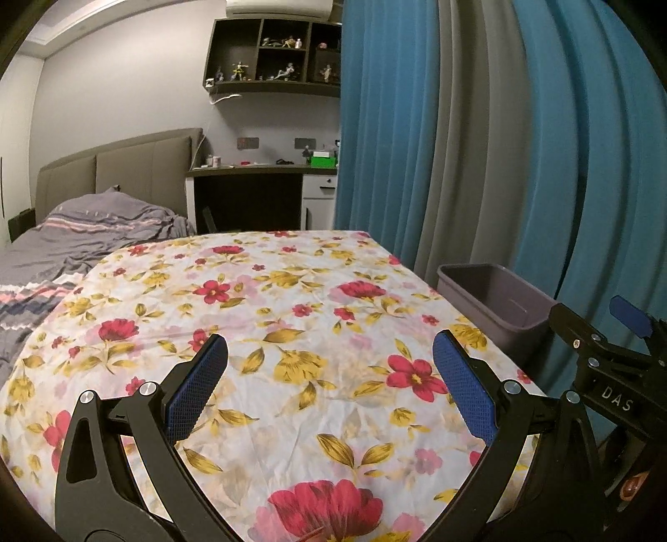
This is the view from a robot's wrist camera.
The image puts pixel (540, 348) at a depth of 37.5 centimetres.
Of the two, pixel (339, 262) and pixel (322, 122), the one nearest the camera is pixel (339, 262).
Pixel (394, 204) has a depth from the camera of 87.3 centimetres.
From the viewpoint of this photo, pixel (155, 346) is 26.6 centimetres away.
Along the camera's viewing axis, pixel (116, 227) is 106.2 centimetres out.
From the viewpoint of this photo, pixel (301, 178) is 144.6 centimetres away.
